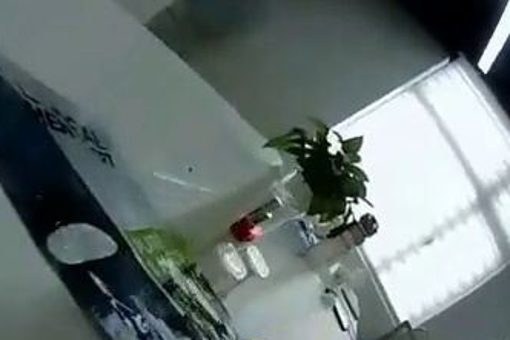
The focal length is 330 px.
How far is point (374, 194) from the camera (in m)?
2.37
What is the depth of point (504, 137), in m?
1.97
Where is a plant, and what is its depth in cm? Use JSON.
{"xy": [329, 157], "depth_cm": 105.8}
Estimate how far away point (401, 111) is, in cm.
234.7
